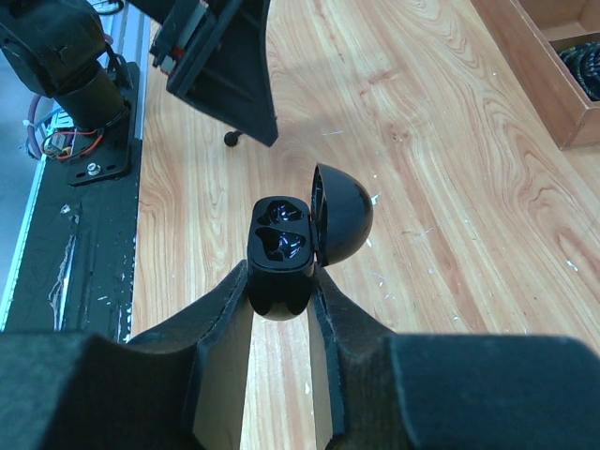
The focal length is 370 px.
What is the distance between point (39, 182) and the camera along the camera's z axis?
1.350ft

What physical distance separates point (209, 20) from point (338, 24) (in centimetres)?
32.5

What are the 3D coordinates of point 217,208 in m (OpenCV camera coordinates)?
(-0.078, -0.014, 0.353)

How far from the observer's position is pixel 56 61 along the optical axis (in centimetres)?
33.3

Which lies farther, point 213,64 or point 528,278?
point 528,278

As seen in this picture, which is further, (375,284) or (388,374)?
(375,284)

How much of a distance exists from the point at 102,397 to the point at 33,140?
1.723ft

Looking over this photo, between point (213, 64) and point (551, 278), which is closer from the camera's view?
point (213, 64)

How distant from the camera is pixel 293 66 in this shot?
447 millimetres

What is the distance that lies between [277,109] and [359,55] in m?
0.125

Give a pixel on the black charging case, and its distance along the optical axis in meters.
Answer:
[279,251], 0.114 meters

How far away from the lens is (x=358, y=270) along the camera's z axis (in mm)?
298

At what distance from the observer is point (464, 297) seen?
0.273 meters

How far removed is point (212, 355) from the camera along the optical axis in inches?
2.74

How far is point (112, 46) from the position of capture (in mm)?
539

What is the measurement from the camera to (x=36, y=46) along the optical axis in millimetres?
318

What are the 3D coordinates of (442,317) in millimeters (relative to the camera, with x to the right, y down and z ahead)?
(107, 70, 268)

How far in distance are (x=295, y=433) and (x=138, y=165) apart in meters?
0.312
